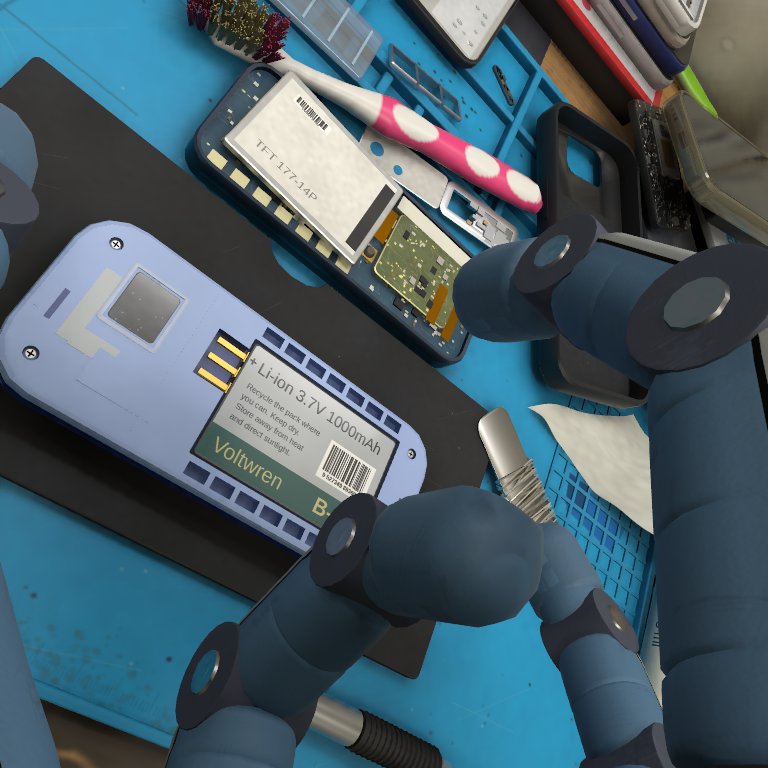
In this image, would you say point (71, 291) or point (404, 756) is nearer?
point (71, 291)

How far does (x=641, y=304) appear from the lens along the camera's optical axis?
3.00 inches

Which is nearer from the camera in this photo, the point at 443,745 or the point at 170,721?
the point at 170,721

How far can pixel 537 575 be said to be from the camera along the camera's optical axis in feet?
0.270

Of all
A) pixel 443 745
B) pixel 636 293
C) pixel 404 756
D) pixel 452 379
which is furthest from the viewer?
pixel 452 379

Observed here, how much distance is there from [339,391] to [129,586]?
0.242 ft

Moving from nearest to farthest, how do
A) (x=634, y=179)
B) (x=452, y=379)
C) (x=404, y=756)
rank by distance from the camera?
(x=404, y=756)
(x=452, y=379)
(x=634, y=179)

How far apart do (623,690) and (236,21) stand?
202mm

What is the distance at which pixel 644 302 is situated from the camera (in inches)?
2.99

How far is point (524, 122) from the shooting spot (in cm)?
28.4

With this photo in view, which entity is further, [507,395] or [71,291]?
[507,395]

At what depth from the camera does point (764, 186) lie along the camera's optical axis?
0.329 m

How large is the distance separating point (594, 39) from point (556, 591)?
27.2 cm

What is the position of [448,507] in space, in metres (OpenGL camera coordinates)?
(0.008, -0.016, -0.083)

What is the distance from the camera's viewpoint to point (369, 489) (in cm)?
17.9

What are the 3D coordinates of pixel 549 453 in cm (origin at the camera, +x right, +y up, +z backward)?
(6.6, -2.8, -25.2)

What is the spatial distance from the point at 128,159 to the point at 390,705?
0.174m

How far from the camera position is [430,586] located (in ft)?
0.263

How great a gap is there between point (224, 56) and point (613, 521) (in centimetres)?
23.0

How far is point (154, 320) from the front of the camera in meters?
0.152

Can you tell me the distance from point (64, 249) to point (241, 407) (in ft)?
0.179

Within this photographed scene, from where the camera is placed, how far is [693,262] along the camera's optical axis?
7.4cm

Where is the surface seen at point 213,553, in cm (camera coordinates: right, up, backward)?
(-4.4, -4.4, -16.3)
